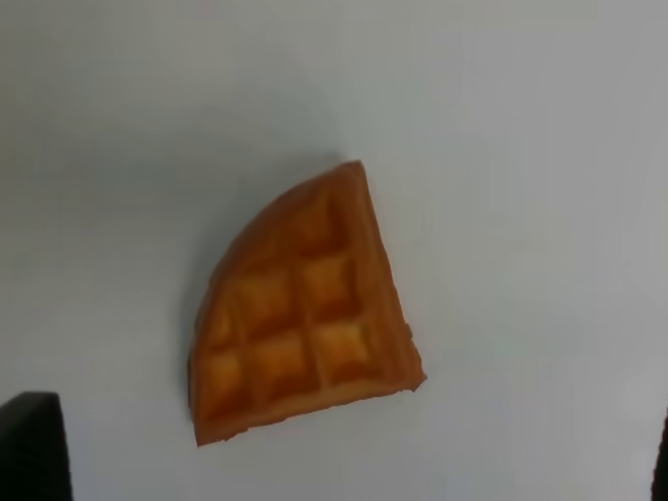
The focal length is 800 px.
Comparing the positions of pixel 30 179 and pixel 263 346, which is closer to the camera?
pixel 263 346

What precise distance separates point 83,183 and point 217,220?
5.2 cm

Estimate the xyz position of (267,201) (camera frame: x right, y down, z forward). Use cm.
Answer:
(-2.5, -1.8, 29.9)

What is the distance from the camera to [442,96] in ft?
0.962

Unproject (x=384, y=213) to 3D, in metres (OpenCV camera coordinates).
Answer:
(0.019, -0.014, 0.296)

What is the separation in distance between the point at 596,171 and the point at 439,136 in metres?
0.058

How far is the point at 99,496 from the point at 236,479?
52 mm

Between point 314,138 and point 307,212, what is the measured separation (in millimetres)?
41

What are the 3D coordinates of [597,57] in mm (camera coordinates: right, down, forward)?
(95, -70, 289)

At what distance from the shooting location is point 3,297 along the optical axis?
307mm

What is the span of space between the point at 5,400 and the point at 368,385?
0.141 m

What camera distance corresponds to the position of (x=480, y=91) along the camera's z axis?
0.292 metres

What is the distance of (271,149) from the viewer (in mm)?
298

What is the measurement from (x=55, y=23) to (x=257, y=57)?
7.7 centimetres

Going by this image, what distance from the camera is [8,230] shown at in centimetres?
30.6

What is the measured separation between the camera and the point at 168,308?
0.302 meters

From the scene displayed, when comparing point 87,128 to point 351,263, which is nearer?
point 351,263

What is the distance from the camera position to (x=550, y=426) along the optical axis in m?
0.293

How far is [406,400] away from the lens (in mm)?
297

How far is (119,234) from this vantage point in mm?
303
